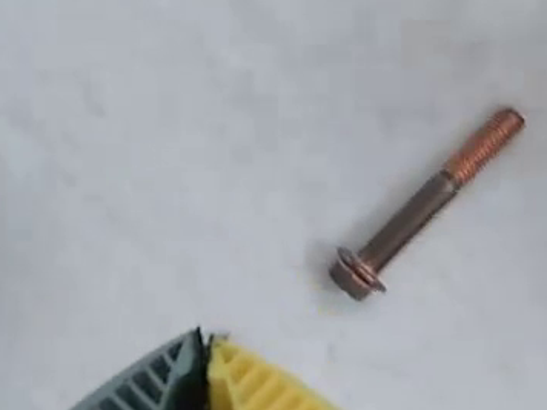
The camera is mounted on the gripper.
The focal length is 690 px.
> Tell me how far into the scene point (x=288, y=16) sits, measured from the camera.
22.0 centimetres
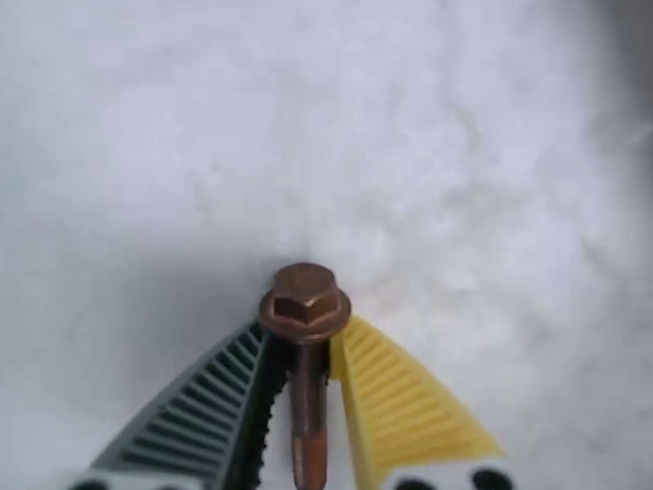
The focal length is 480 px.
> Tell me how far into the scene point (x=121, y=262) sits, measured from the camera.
11.5 centimetres
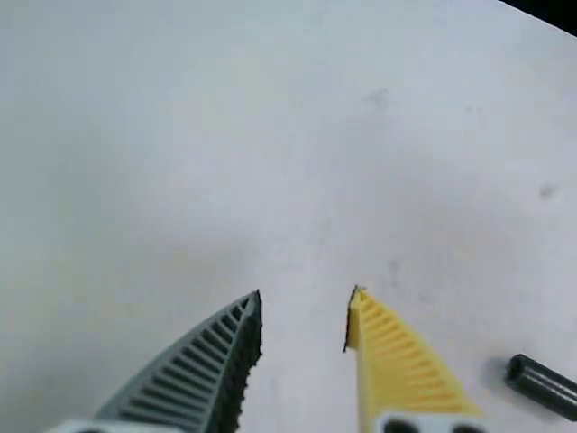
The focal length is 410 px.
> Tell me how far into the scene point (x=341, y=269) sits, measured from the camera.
21.9 centimetres
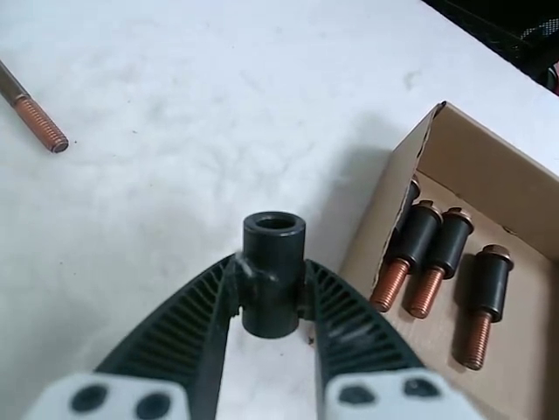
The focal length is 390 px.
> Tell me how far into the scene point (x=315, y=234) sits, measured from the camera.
20.7 centimetres
